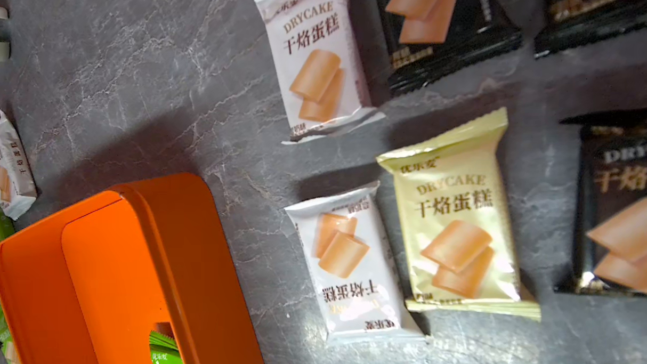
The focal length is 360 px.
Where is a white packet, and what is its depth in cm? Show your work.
Pixel: (352, 267)
Opposite edges: (332, 196), (374, 339)
Apparent span = sqrt((374 - 332)^2 + (339 - 196)^2) = 149 px
Real span ≈ 7.4 cm
Depth = focal length * real span / apparent span = 360 * 7.4 / 149 = 17.9 cm
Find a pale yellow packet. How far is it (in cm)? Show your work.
Pixel: (451, 194)
Opposite edges: (441, 134), (471, 309)
Apparent span = sqrt((471 - 441)^2 + (309 - 134)^2) = 178 px
Real span ≈ 7.5 cm
Depth = focal length * real span / apparent span = 360 * 7.5 / 178 = 15.2 cm
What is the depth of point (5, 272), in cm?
28.8
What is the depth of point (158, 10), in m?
0.238
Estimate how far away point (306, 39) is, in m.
0.178
